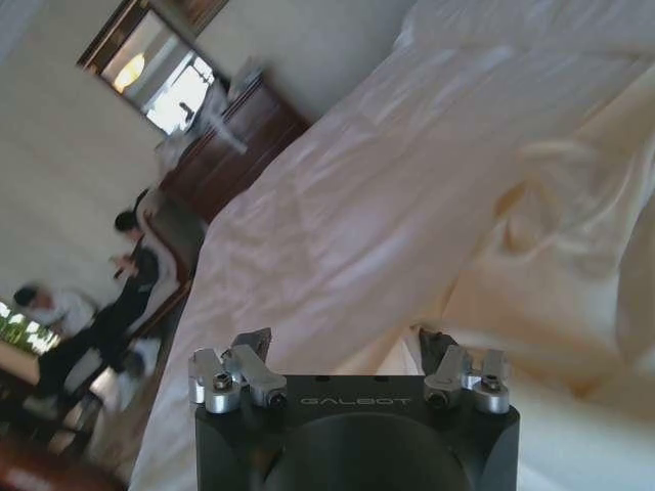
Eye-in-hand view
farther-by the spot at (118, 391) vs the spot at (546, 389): 3.2 meters
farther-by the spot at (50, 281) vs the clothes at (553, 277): 3.4 meters
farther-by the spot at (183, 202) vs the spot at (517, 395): 2.8 meters
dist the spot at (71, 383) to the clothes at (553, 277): 4.0 meters
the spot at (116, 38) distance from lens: 3.0 meters
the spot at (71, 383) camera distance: 3.4 meters
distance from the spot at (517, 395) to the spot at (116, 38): 3.6 meters
